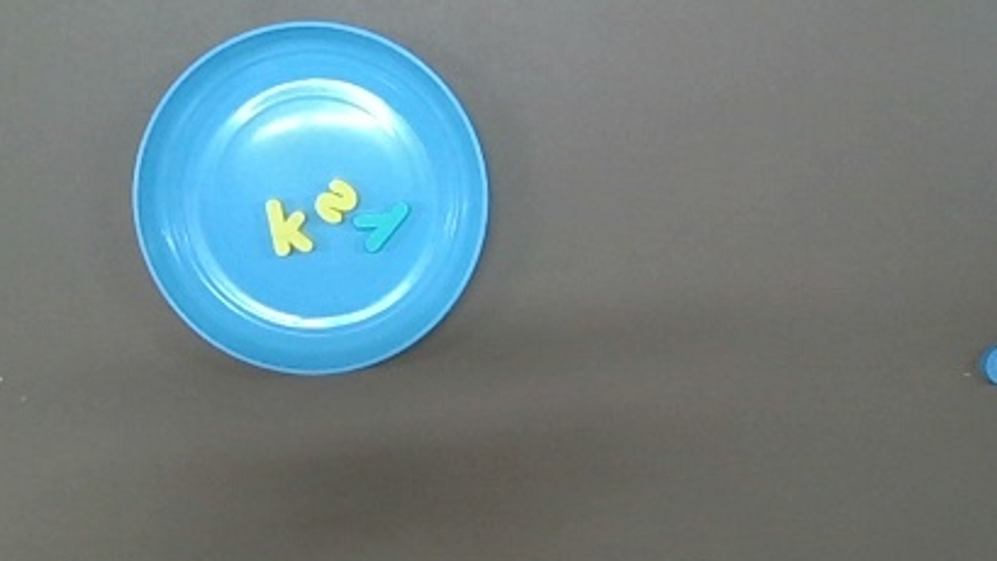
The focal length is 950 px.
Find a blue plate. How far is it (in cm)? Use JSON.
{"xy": [308, 184], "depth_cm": 54.4}
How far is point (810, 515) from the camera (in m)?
0.585
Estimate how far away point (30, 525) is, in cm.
56.1
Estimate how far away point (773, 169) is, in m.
0.564
